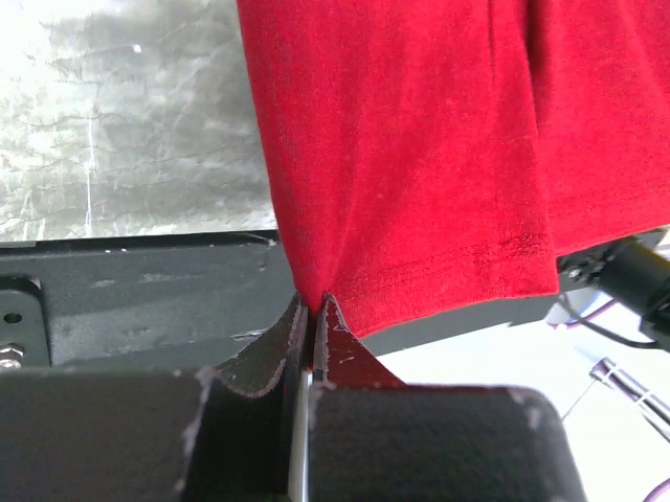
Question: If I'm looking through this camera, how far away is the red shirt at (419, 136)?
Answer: Around 0.165 meters

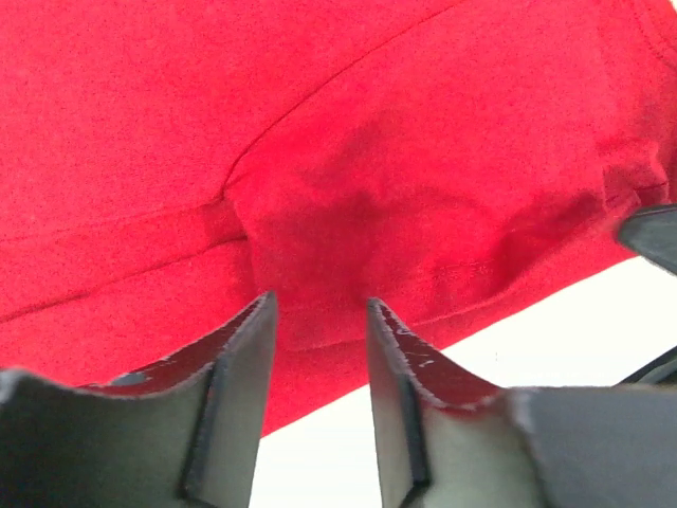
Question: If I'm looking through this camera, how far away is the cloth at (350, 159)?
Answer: Around 0.185 meters

